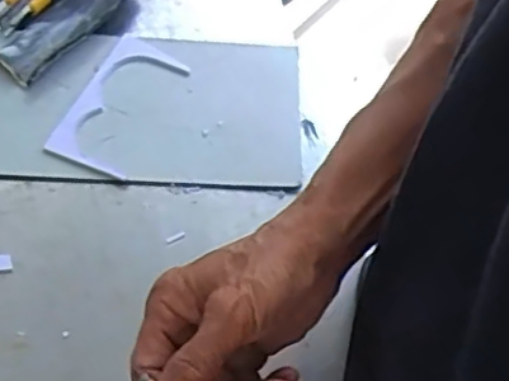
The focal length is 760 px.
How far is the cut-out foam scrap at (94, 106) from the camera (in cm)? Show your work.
Edges: (154, 46), (82, 166)
Physical size ≈ 11.2 cm
Size in pixels = sqrt((154 - 82)^2 + (166 - 46)^2) = 140 px
Depth = focal length * physical size / size in pixels = 760 * 11.2 / 140 = 60.8 cm
